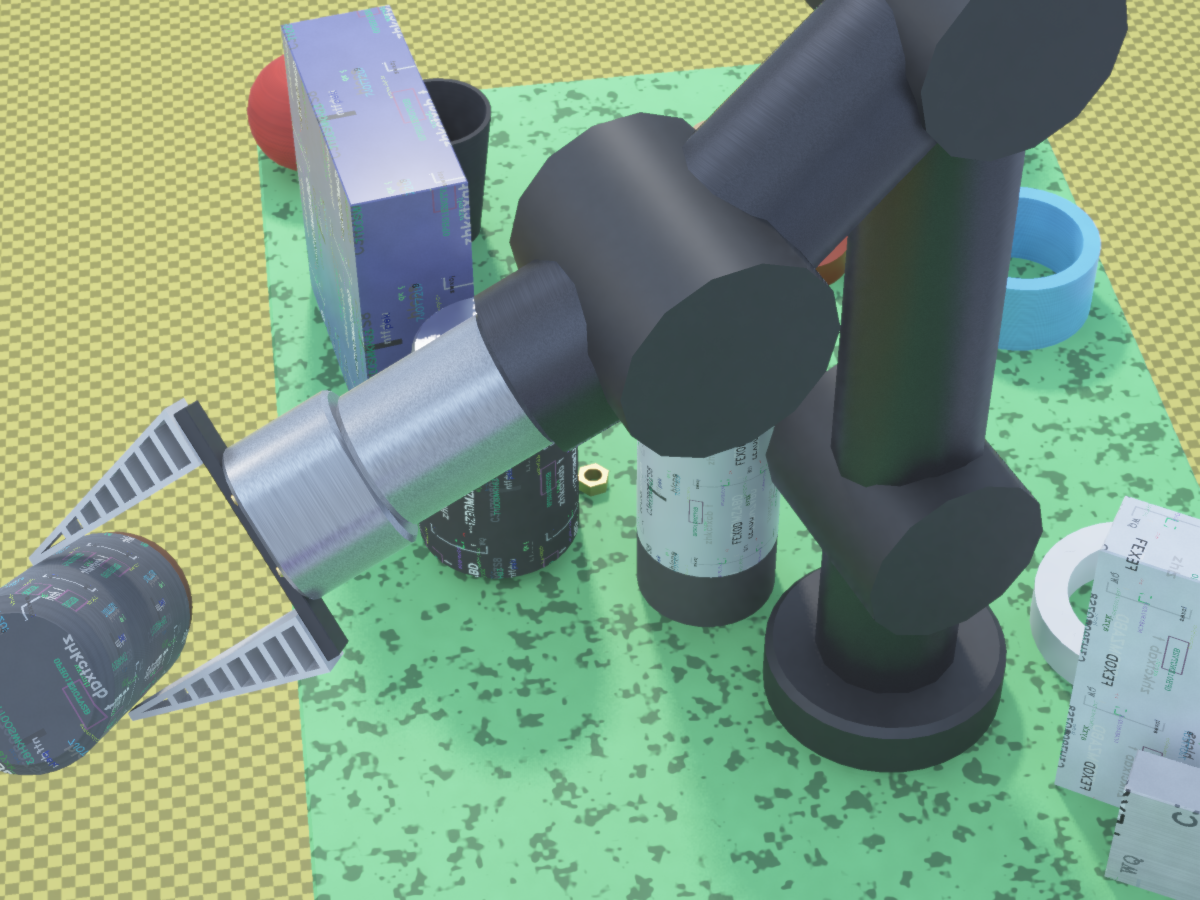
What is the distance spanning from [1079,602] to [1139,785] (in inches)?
7.55

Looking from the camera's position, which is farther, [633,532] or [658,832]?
[633,532]

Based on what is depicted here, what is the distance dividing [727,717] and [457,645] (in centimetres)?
15.1

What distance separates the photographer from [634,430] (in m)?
0.969

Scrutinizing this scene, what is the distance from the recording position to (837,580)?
48.92 inches

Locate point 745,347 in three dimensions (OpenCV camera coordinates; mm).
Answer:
(56, -39, 966)

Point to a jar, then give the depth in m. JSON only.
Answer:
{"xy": [85, 645], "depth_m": 0.963}

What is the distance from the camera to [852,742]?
127.0cm

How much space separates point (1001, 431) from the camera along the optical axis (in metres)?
1.461

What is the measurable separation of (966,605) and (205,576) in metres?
1.256

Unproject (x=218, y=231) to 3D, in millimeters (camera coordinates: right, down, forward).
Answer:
(-409, -234, 2705)

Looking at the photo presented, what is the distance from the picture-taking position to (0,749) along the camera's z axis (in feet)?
3.183

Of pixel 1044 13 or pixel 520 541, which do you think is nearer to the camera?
pixel 1044 13

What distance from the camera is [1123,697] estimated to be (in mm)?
1214

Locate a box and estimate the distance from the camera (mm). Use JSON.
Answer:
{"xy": [374, 188], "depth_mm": 1315}

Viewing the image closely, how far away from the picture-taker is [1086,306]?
1.516 meters

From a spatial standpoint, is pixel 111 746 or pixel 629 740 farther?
pixel 111 746

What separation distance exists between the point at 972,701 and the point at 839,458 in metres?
0.166

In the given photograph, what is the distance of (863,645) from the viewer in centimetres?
125.8
